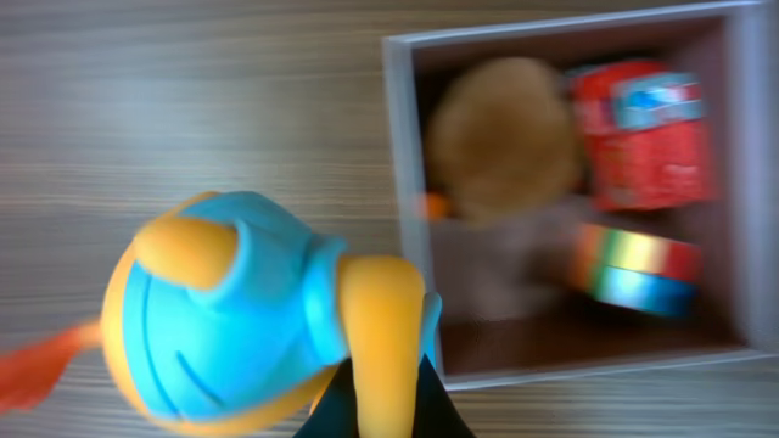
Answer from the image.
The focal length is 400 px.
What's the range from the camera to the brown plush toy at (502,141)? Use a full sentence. From the lens, the brown plush toy at (502,141) is about 8.9 inches away.
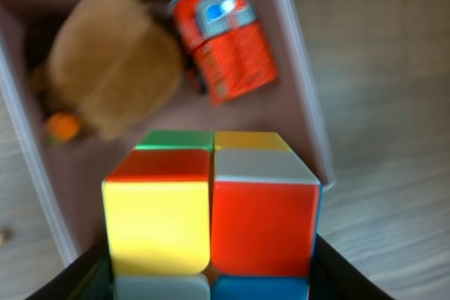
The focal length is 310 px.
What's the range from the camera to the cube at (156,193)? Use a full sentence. From the lens, the cube at (156,193) is about 2.8 inches away.
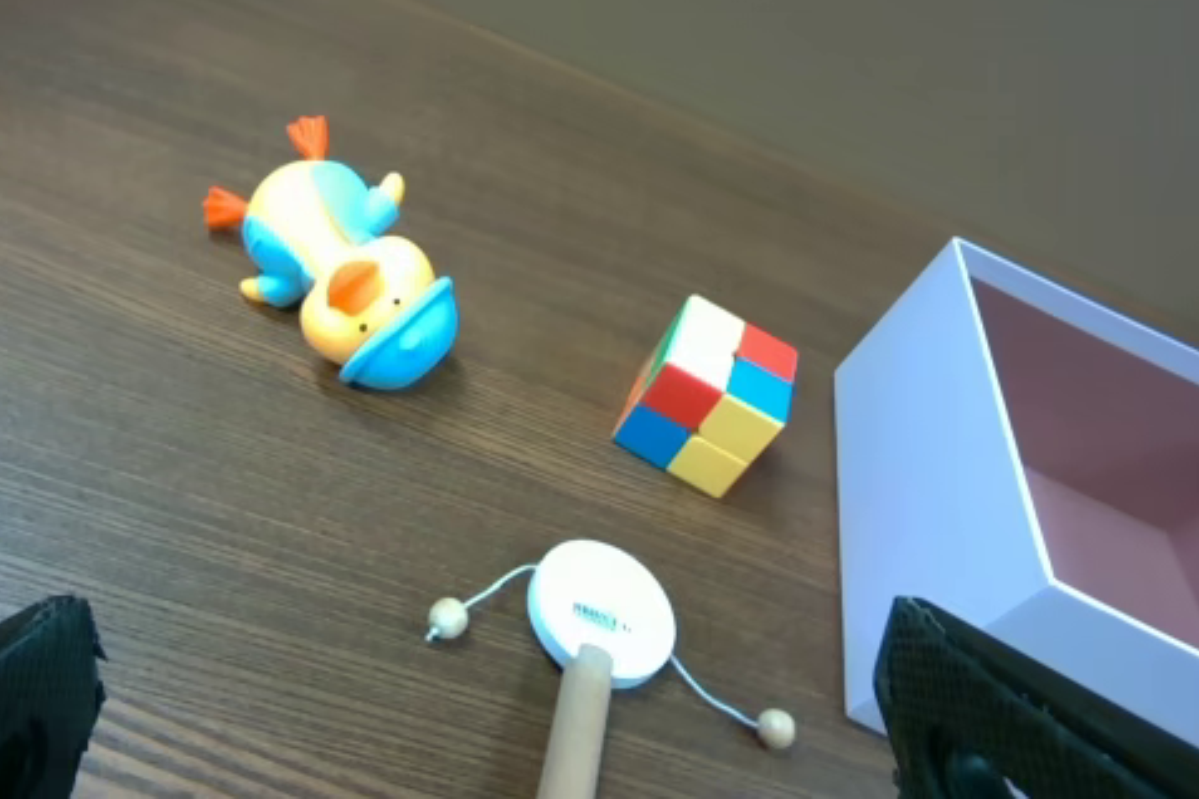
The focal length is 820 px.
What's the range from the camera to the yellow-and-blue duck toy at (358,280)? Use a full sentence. From the lens, the yellow-and-blue duck toy at (358,280) is about 11.2 inches away.
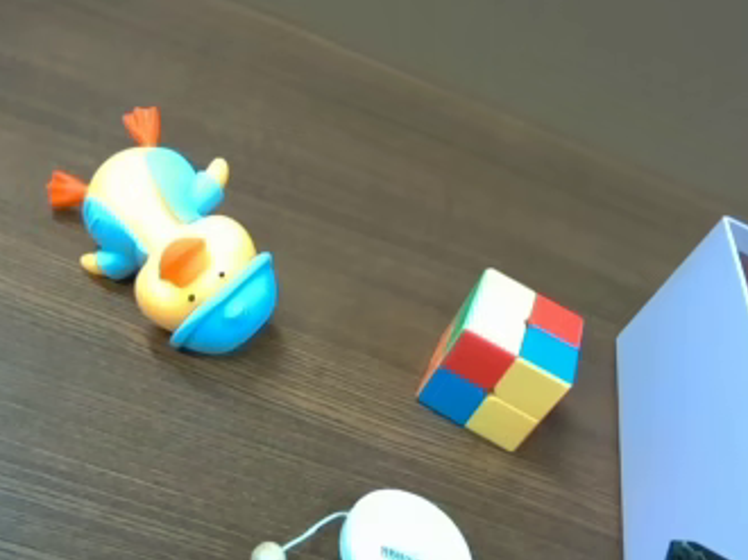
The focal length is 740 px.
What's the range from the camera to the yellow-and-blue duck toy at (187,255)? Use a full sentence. From the lens, the yellow-and-blue duck toy at (187,255) is about 11.2 inches away.
